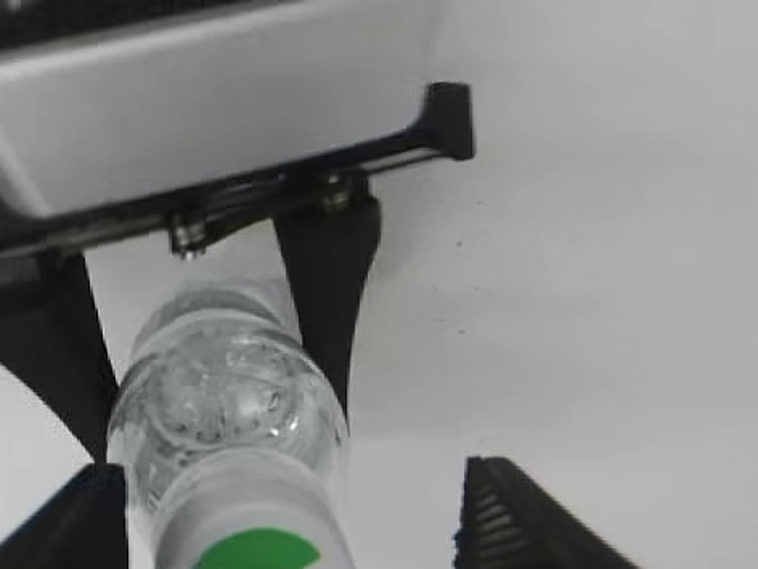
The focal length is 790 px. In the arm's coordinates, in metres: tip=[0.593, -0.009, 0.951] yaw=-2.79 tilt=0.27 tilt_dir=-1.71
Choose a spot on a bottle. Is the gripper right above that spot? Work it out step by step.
Bottle: at (227, 434)
Where the gripper would land: (299, 522)
Error right in the image ≈ -0.008 m
Error up in the image ≈ 0.003 m
Image right, in the arm's axes = (cos(yaw), sin(yaw)) = (cos(-2.79), sin(-2.79)) = (-0.939, -0.344)
Image up, in the arm's axes = (-sin(yaw), cos(yaw)) = (0.344, -0.939)
Move = error right · image right + error up · image up = -0.008 · (-0.939, -0.344) + 0.003 · (0.344, -0.939) = (0.009, 0.000) m
Target = tip + move = (0.593, -0.009) + (0.009, 0.000) = (0.602, -0.009) m
Length of the move = √(0.009² + 0.000²) = 0.009 m
Lined up (within 0.02 m)? 0.009 < 0.02, so yes
